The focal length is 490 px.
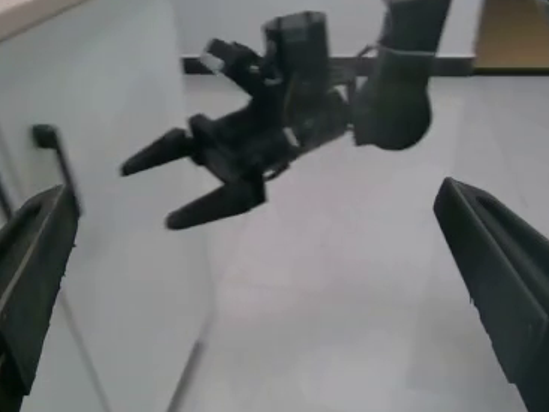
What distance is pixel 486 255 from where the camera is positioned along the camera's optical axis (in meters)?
0.107

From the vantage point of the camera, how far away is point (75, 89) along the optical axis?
20.30 inches

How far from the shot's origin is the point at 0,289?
0.278ft

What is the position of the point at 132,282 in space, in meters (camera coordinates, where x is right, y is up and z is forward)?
(-0.209, -0.112, 0.700)

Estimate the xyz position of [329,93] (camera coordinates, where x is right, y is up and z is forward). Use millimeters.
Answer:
(47, 99, 448)

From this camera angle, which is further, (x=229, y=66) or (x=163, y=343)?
(x=163, y=343)

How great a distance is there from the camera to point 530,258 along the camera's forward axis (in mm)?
102

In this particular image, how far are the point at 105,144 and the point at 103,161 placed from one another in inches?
0.80

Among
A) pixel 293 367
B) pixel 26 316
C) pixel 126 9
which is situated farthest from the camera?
pixel 293 367

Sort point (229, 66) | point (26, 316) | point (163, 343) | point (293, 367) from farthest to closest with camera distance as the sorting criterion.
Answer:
point (293, 367) > point (163, 343) > point (229, 66) > point (26, 316)

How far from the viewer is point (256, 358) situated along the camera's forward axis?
1.079m

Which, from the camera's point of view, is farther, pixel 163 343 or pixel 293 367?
pixel 293 367

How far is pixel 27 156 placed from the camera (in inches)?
17.63

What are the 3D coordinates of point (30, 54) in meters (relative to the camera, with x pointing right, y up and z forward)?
(-0.225, 0.139, 0.435)

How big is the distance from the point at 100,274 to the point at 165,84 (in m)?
0.312

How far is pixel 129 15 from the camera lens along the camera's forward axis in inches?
24.57

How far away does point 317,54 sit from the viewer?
16.90 inches

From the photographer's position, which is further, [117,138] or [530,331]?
[117,138]

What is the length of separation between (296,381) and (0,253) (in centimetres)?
101.4

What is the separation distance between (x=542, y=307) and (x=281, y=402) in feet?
3.218

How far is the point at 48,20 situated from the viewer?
45.2 centimetres

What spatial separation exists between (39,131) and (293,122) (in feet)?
0.789

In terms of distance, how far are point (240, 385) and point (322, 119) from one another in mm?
740
